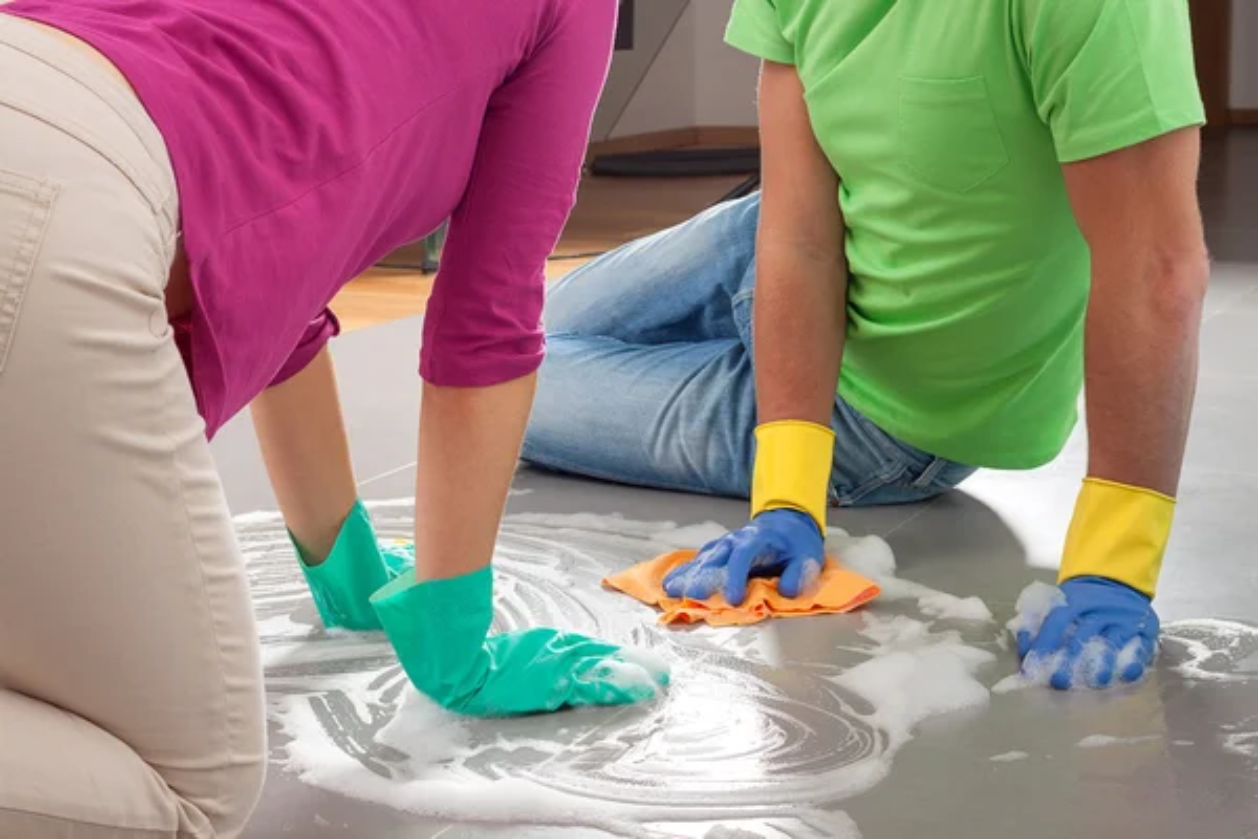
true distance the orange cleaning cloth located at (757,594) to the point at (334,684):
1.2 ft
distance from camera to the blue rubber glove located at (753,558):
7.2 ft
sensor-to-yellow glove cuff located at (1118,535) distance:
6.8 ft
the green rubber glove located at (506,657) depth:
6.4 ft
